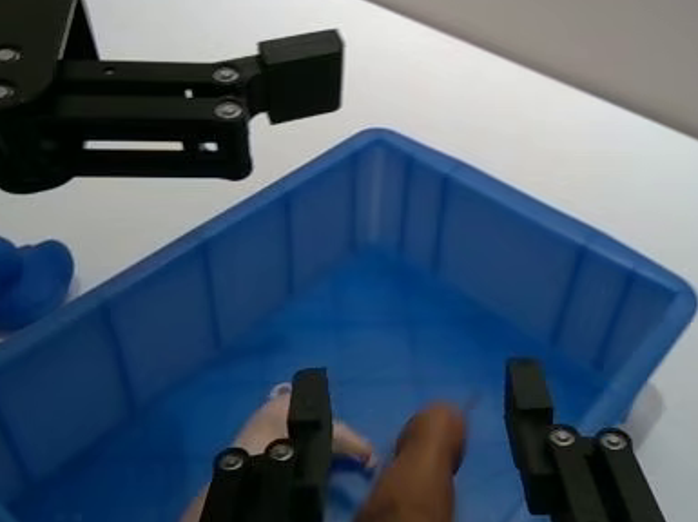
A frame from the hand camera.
The spot at (289, 463) and the blue box at pixel (492, 247): which one is nearer to the camera?
the spot at (289, 463)
The spot at (20, 136) — depth? A rough figure will do. Say it as you would aloud.
one hundred forty-two millimetres
Which has the larger depth value, the spot at (261, 252) or the spot at (202, 13)?
the spot at (202, 13)
Quick one: depth of the spot at (437, 67)? A rough figure will do. Say it as you would aloud.
five hundred fifty-three millimetres
Camera-to-spot at (356, 423) range? A rough figure will do. Say it as you would aloud.
three hundred twenty millimetres
Tell me the distance between the camera and the spot at (581, 276). A rough figure will do. Say it as you would aloud.
three hundred sixteen millimetres
Distance of the spot at (20, 136) relative to the blue box at pixel (492, 247)? A rough figure will do. Say it as you would aloud.
two hundred forty-three millimetres
